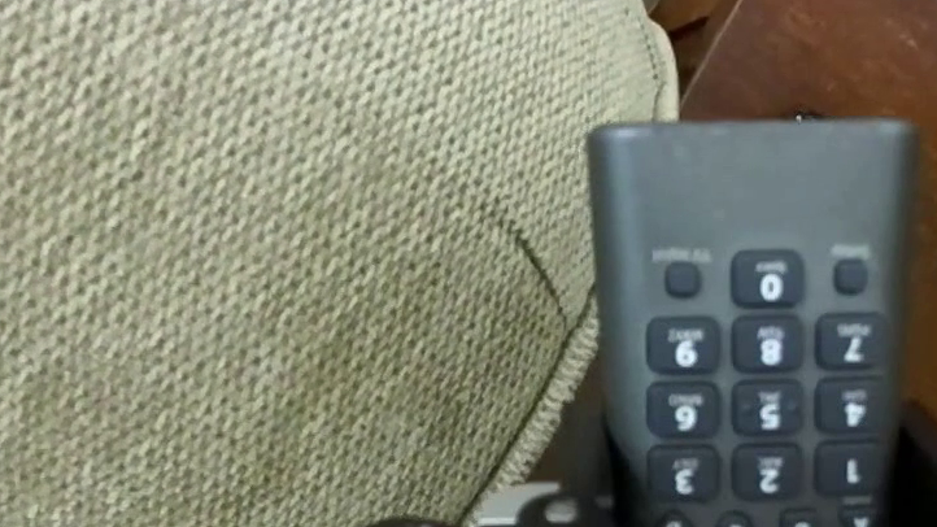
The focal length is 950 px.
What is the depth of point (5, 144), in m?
0.18
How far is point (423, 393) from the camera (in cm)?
21.4
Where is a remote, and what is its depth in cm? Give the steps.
Position in the image: (749, 212)
Edges: (606, 392), (900, 392)
Apparent span = 900 - 606 = 294 px
Actual span ≈ 4.4 cm
Depth = focal length · actual span / apparent span = 950 · 4.4 / 294 = 14.2 cm
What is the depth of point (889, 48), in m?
0.39
